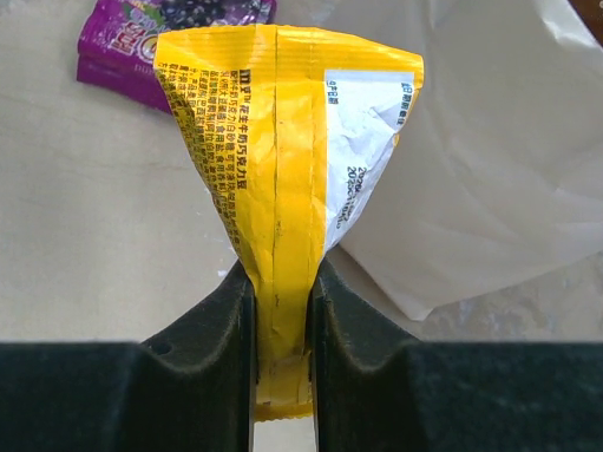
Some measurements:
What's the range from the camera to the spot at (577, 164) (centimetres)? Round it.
Its depth is about 18 cm.

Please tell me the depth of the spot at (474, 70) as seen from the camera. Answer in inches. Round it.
It's about 7 in away.

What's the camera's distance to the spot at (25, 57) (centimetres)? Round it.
About 37 cm from the camera.

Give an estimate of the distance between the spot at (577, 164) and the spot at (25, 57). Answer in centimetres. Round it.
Approximately 40 cm.

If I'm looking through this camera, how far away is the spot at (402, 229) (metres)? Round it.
The spot at (402, 229) sits about 0.29 m away.

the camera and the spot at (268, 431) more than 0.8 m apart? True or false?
False.

